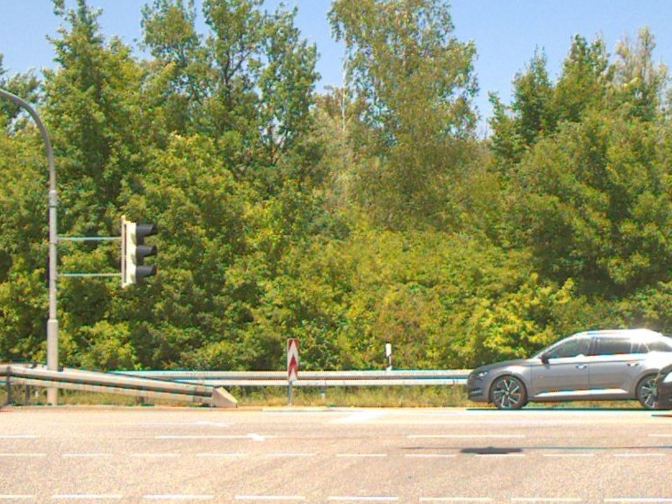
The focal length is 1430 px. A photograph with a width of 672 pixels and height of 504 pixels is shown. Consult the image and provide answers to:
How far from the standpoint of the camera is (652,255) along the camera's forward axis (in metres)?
32.5

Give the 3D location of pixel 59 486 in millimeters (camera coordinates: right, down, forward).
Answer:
(-2206, 1791, 11568)

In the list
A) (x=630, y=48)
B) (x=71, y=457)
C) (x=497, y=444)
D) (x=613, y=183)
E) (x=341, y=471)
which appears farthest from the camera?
(x=630, y=48)

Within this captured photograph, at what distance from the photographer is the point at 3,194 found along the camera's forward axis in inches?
1477

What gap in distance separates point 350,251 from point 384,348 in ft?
16.7

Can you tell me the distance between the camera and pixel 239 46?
42.5 metres

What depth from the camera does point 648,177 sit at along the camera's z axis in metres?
32.8

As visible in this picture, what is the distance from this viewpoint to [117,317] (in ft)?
123

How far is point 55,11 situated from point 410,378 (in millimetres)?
14047

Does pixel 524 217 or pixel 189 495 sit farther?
pixel 524 217

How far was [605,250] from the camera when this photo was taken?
32.6 meters

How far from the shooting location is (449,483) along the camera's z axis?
11445 millimetres

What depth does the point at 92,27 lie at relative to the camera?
38.3 metres

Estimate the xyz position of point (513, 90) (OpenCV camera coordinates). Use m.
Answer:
(4.82, -4.19, 38.71)

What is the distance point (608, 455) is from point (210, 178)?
2269cm

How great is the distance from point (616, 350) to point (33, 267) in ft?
53.3

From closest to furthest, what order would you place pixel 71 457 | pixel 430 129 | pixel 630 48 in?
1. pixel 71 457
2. pixel 430 129
3. pixel 630 48

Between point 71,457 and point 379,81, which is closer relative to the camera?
point 71,457

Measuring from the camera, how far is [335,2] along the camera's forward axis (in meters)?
46.5

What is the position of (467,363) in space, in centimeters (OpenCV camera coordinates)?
(311, 252, 3384)

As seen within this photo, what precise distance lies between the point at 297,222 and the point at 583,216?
25.1 ft

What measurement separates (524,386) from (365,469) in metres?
15.6

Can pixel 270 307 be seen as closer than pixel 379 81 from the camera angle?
Yes
